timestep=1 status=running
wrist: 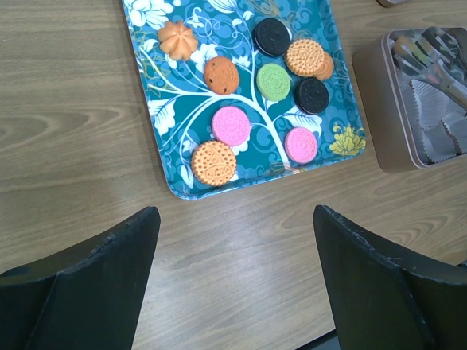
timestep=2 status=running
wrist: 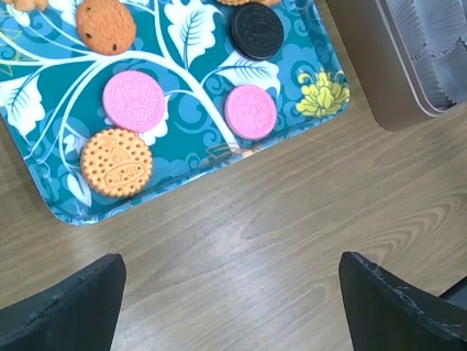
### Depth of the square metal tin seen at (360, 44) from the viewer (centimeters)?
39.3

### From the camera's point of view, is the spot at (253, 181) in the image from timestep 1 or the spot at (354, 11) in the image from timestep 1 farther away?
spot at (354, 11) in the image from timestep 1

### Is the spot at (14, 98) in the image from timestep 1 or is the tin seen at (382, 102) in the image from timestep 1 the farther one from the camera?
tin seen at (382, 102) in the image from timestep 1

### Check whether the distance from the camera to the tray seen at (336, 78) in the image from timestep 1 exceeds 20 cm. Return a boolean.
true

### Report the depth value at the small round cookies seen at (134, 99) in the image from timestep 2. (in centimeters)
31.3

